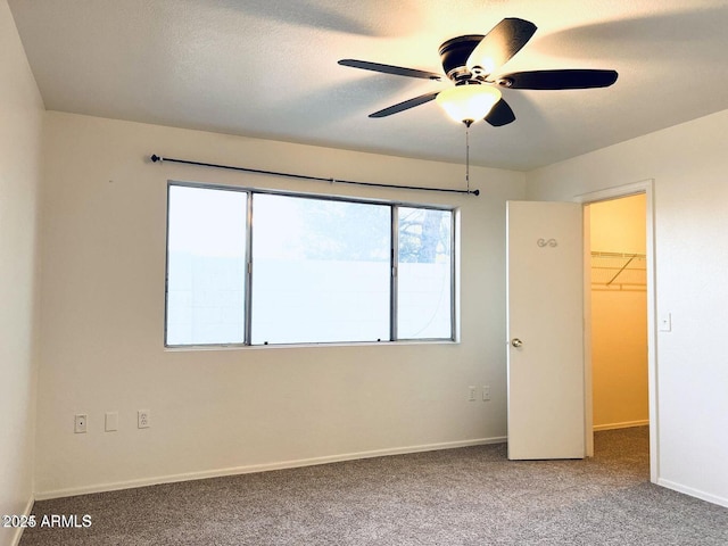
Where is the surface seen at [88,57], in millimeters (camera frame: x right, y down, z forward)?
(-1318, -1030, 2588)

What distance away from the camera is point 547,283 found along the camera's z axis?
4223 millimetres

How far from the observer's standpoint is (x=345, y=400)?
13.4ft

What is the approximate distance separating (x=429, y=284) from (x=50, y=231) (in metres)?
2.80

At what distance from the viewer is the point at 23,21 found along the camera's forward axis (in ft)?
7.35

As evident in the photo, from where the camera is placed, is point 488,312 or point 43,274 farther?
point 488,312

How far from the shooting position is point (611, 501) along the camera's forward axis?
3248mm

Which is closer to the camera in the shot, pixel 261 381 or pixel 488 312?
pixel 261 381

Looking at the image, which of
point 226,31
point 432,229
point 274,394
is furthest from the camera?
point 432,229

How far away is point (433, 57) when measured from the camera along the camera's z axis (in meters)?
2.55

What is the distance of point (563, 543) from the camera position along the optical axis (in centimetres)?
268

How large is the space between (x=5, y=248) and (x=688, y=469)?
12.9 ft

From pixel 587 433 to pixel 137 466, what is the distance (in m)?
3.30

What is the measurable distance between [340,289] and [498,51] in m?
2.54

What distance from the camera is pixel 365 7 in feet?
6.95

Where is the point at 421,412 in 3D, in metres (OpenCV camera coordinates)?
(0.46, 1.12, 4.37)

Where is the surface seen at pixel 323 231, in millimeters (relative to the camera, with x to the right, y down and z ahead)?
(-313, -322, 4199)

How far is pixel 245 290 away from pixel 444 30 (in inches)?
91.6

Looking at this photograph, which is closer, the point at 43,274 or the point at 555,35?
the point at 555,35

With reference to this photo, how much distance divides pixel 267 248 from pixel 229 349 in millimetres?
788

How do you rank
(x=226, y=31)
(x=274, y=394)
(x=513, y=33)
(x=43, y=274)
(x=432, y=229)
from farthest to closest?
(x=432, y=229) → (x=274, y=394) → (x=43, y=274) → (x=226, y=31) → (x=513, y=33)

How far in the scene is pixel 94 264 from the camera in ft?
11.2

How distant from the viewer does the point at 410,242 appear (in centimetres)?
451
